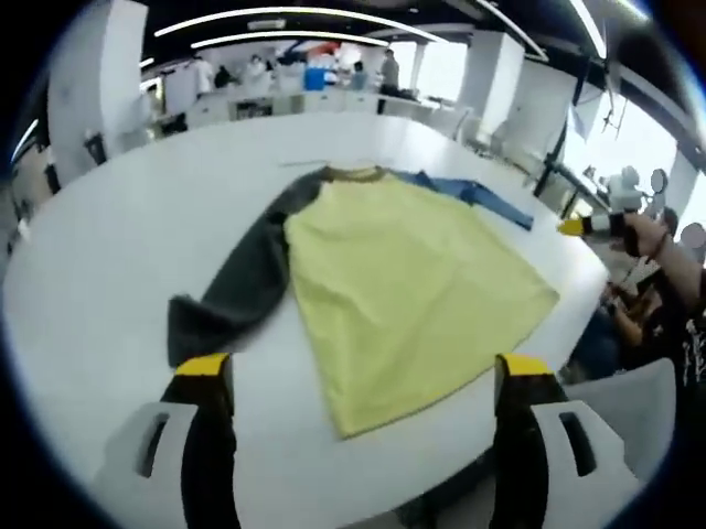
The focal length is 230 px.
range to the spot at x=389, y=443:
15 centimetres
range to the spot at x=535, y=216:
49 centimetres
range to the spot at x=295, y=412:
16 centimetres
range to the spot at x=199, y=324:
18 centimetres
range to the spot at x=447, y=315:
24 centimetres
